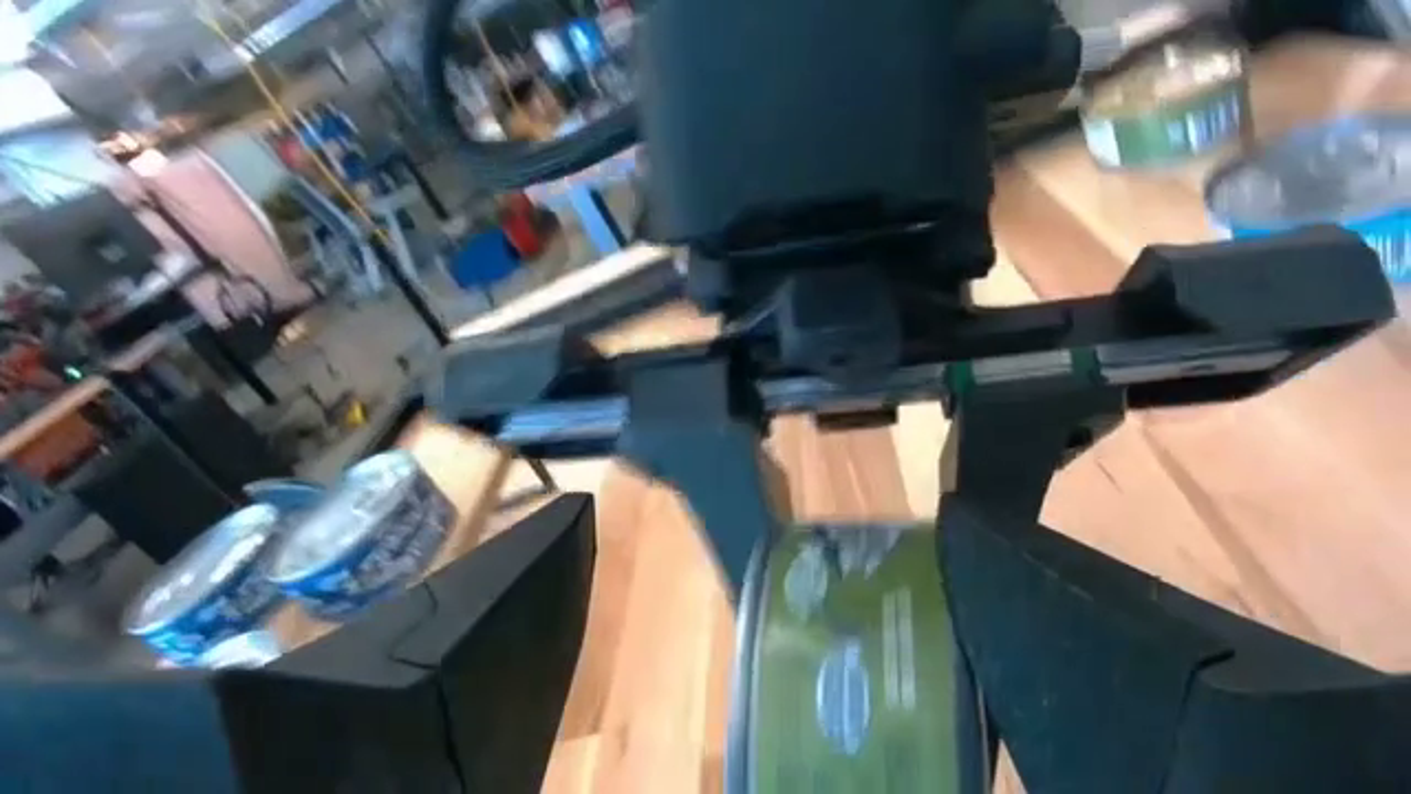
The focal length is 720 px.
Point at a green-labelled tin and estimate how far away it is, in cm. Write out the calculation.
Location: (845, 664)
Opposite edges: (737, 659), (953, 659)
Span in the image = 953 - 737 = 216 px
True span ≈ 3.5 cm
Depth = focal length · true span / span in the image = 720 · 3.5 / 216 = 11.7 cm
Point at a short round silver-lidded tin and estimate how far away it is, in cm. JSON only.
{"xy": [360, 548], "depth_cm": 31.9}
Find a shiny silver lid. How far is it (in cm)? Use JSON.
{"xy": [217, 554], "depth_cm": 37.9}
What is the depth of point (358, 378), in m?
3.769
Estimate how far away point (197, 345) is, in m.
3.503
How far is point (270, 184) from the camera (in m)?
3.802
